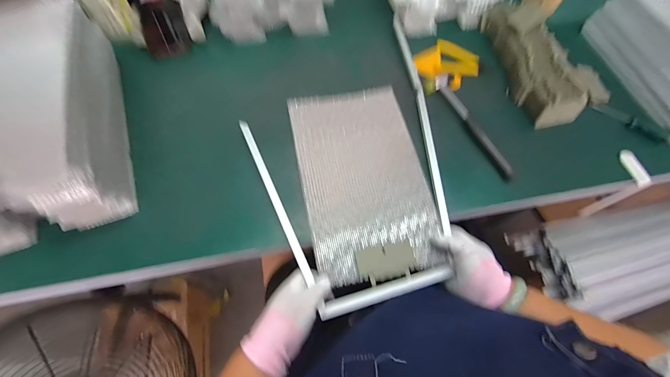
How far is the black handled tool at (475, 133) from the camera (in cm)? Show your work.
Opposite edges: (438, 76), (510, 181)
Physical size parallel to the image plane: about 22.8 cm
Size in the image = sqrt((510 - 438)^2 + (181 - 76)^2) = 127 px
Focal length: about 300 px
Depth = focal length * physical size / size in the image = 300 * 22.8 / 127 = 53.9 cm
